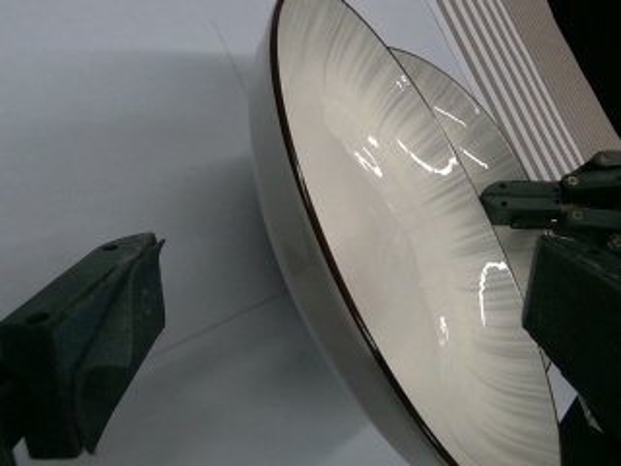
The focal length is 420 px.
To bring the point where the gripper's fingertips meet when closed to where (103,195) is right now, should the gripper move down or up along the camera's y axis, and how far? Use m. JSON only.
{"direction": "up", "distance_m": 0.021}

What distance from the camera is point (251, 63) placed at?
21.3 cm

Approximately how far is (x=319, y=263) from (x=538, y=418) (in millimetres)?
142

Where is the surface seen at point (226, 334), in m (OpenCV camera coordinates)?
(-0.032, 0.039, 0.159)

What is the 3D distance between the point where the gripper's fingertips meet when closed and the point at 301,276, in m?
0.033

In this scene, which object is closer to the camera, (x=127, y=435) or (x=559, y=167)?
(x=127, y=435)

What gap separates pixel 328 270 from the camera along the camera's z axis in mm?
73

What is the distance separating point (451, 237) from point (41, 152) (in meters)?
0.191

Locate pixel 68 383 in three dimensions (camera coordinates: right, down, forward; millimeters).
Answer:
(-36, 23, 62)

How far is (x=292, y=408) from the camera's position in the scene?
16.4cm

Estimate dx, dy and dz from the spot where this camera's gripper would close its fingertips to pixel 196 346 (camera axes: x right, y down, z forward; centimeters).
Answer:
(-4.9, 3.3, 3.7)

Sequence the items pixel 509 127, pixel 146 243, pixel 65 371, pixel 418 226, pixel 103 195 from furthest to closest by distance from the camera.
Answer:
pixel 509 127 > pixel 418 226 > pixel 103 195 > pixel 146 243 > pixel 65 371

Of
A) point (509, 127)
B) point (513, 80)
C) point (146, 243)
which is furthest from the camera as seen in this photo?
point (513, 80)

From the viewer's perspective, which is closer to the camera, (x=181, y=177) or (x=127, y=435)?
(x=127, y=435)

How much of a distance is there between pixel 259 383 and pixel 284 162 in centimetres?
11.0

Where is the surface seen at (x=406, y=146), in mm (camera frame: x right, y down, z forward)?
(51, -46, 224)

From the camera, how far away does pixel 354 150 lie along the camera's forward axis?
210 mm

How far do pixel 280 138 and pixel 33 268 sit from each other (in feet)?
0.329

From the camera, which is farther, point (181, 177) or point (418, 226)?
point (418, 226)

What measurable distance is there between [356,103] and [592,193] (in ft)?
0.455

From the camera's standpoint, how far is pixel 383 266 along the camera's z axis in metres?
0.204

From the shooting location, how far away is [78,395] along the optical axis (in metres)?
0.063

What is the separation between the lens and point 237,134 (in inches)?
7.62

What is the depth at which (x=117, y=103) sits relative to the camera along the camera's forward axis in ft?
0.538

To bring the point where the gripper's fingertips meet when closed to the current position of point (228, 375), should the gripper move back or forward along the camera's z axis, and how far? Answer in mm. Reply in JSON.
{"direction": "forward", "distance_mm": 40}

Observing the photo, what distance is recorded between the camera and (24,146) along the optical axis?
5.48 inches
